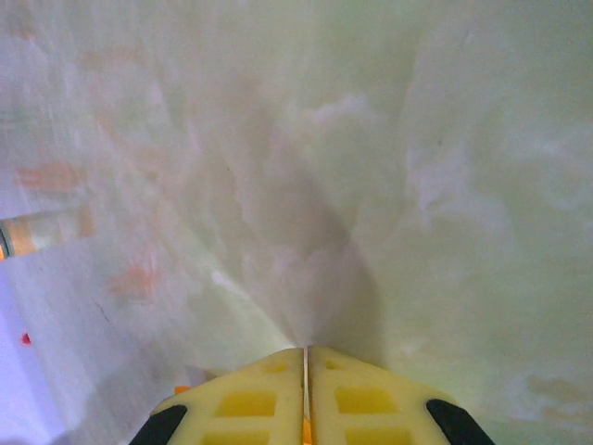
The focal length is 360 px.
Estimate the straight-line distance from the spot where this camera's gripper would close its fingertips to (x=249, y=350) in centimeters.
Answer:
3.2

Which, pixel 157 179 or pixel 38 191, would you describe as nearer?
pixel 157 179

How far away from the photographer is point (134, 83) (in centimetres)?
12.4

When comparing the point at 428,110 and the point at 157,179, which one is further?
the point at 157,179

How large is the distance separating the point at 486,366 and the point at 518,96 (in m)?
0.05

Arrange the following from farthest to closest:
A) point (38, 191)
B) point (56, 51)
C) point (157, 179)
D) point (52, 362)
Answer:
point (52, 362)
point (38, 191)
point (56, 51)
point (157, 179)

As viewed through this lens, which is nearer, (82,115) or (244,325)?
(244,325)

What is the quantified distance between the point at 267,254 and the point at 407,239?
0.04 meters

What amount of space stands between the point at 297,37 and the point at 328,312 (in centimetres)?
6.2

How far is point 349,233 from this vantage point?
0.255ft

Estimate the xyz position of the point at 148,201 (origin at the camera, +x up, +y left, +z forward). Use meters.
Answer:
(0.008, 0.059, 0.141)

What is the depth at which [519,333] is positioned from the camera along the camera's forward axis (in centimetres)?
5.9

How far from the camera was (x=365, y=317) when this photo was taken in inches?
3.19

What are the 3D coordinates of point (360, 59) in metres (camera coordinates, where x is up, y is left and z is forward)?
(0.030, -0.011, 0.065)

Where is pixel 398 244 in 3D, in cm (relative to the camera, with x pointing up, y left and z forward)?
(-0.4, -1.9, 7.0)

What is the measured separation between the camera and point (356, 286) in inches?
3.17

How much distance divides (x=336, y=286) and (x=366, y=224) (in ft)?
0.06

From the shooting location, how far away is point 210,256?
0.12 meters

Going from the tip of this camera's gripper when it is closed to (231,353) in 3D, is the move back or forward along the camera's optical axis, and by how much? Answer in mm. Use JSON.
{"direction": "forward", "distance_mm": 36}

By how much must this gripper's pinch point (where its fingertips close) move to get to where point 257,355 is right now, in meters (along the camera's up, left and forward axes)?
(-0.006, 0.015, 0.023)

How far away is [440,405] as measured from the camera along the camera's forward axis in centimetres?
6.2

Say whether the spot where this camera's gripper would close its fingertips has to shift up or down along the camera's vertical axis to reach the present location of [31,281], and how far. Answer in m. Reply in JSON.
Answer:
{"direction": "down", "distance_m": 0.029}

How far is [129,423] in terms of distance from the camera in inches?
10.46

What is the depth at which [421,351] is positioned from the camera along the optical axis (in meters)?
0.07

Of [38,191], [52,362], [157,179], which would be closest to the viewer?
[157,179]

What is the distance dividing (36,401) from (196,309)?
727 mm

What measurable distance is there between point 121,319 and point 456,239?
7.94 inches
